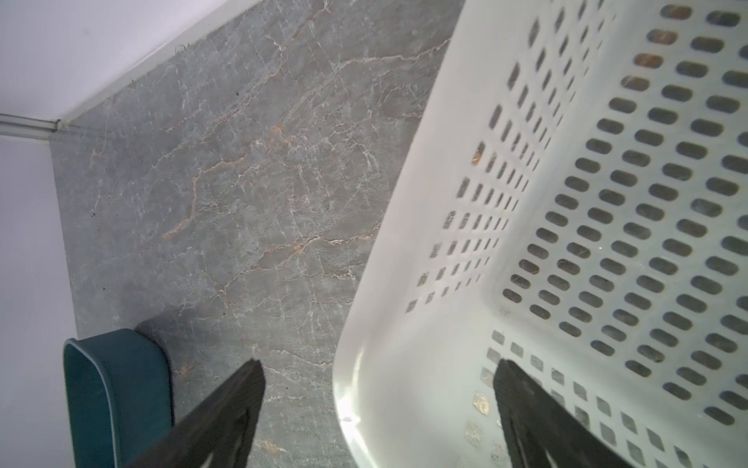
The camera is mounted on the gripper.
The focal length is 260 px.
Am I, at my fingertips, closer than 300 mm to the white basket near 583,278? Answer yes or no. yes
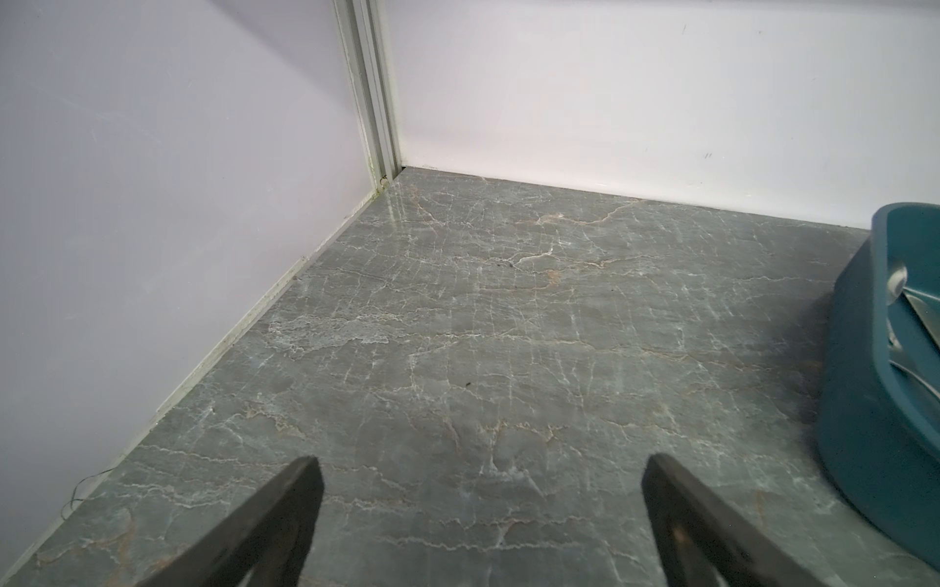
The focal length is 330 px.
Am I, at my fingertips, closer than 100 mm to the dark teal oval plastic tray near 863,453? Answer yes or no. no
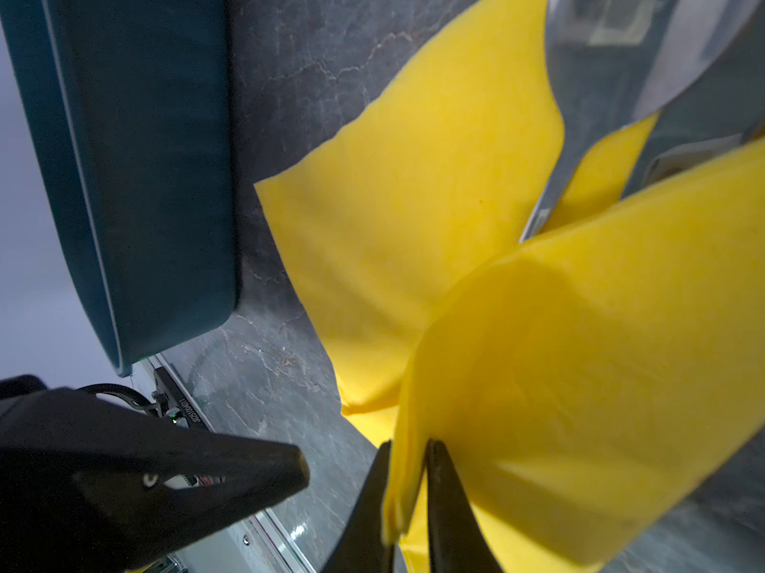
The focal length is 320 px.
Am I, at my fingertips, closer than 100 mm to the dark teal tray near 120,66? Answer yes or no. no
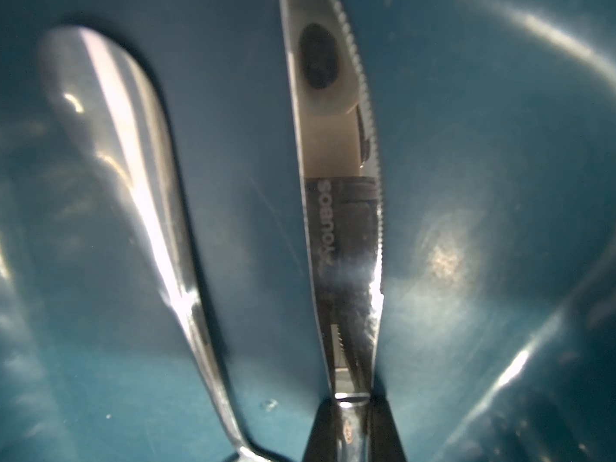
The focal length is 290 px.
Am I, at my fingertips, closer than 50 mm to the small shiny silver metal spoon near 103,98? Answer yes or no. no
